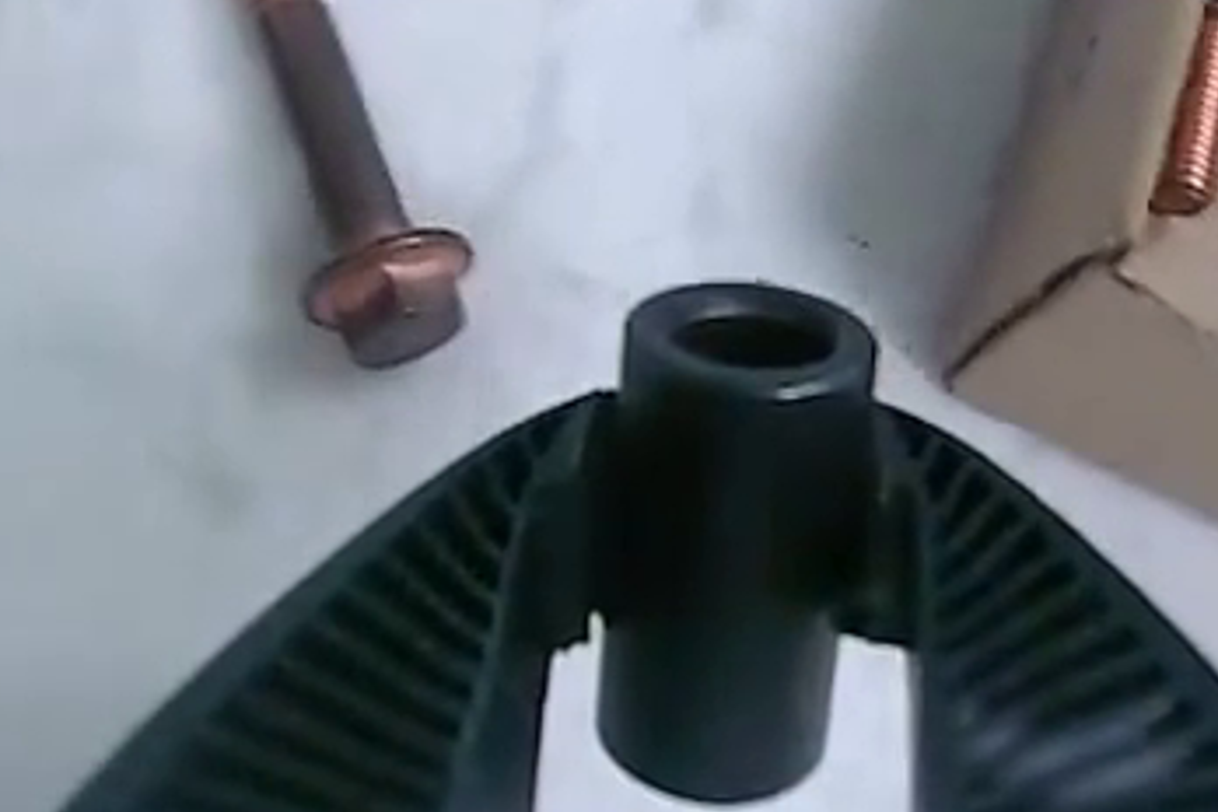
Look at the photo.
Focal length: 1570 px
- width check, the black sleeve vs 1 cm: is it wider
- yes
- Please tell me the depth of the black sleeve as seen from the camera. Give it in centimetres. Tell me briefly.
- 11.7 cm from the camera.
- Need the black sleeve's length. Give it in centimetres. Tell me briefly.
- Around 4.1 cm long.
